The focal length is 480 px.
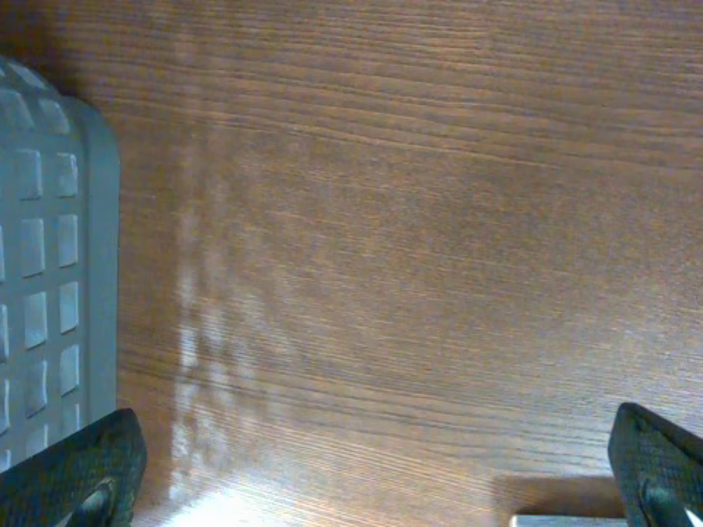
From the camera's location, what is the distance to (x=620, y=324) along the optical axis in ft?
0.767

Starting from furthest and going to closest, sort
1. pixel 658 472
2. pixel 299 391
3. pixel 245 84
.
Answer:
pixel 299 391, pixel 245 84, pixel 658 472

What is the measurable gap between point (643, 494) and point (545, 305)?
0.559 feet

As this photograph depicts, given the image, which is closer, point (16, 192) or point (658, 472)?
point (658, 472)

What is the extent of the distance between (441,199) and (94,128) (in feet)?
0.658

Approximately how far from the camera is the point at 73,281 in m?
0.262

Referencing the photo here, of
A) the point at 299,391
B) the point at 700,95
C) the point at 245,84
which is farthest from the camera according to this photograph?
the point at 299,391

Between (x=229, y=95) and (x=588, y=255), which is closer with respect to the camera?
(x=588, y=255)

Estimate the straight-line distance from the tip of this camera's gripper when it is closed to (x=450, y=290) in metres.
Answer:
0.169

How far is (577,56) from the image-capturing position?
0.220 m

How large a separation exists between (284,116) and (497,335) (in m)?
0.168

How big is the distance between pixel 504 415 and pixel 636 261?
107 millimetres

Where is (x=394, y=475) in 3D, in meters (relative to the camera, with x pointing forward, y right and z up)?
(0.284, 0.026, -0.127)

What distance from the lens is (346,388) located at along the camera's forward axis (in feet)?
0.931

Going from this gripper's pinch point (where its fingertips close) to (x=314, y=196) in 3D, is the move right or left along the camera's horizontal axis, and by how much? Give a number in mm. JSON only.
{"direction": "left", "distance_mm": 26}

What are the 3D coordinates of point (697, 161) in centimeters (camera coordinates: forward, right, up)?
(21.2, 16.3, 4.8)

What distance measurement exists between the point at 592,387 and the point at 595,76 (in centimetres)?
15.7

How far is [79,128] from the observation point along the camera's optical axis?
261mm

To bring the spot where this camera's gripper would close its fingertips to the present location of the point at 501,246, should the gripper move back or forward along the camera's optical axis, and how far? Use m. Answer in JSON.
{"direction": "forward", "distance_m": 0.149}

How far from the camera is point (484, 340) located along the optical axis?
0.255 m

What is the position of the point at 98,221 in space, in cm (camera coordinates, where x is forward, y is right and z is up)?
(28.4, -14.6, 2.4)

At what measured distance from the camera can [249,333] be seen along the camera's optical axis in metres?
0.296

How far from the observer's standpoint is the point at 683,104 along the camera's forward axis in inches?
8.27

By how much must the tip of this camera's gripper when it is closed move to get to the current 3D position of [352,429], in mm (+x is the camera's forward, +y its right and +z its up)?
(192, -4, -67)

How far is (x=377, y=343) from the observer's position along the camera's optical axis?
0.273 metres

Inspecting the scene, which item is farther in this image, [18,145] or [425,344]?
[425,344]

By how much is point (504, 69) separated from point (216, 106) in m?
0.160
